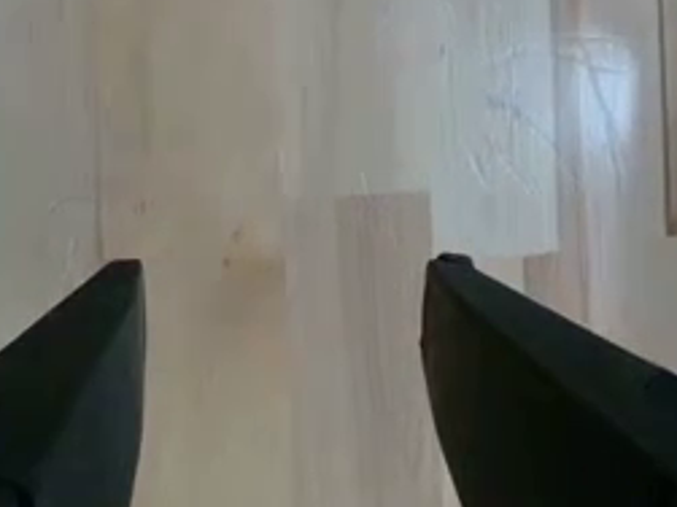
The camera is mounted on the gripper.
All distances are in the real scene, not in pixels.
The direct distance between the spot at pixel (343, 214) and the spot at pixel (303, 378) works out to 4 cm.
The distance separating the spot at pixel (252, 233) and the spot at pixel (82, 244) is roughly 4 cm.
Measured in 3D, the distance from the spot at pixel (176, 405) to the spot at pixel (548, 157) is 12 cm.
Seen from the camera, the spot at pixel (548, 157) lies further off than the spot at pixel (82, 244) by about 7 cm.
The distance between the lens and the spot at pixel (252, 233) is 20 cm.
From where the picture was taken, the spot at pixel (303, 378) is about 21 cm away.
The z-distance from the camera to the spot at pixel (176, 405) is 19 cm.
